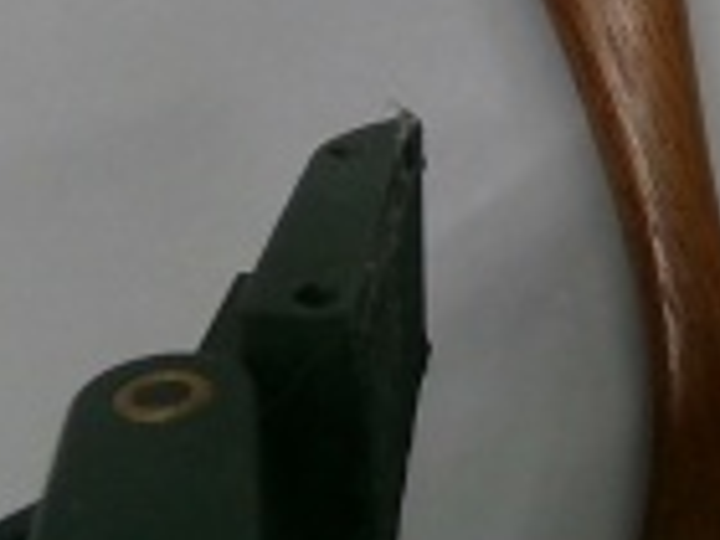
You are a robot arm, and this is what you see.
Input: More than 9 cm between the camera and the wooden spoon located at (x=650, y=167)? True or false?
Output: True.
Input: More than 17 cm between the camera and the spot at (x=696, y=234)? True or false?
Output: False.
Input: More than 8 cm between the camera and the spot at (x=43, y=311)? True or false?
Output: True.
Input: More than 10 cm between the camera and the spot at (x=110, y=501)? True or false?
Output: False.
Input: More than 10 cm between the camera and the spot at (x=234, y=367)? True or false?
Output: False.
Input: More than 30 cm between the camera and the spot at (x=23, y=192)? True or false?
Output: False.
